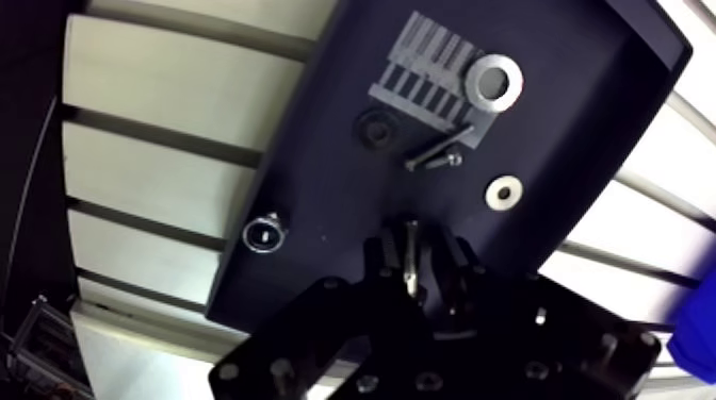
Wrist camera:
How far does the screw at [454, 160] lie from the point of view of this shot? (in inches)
Estimated at 6.1 inches.
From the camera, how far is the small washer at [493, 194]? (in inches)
Approximately 6.7 inches.
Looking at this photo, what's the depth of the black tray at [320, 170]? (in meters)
Around 0.164 meters.
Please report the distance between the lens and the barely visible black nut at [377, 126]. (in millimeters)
Roughly 152 millimeters from the viewpoint.
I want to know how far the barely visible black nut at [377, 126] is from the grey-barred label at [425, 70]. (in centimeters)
It's about 2.8 centimeters.
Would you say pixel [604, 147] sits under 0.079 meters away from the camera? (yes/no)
No.
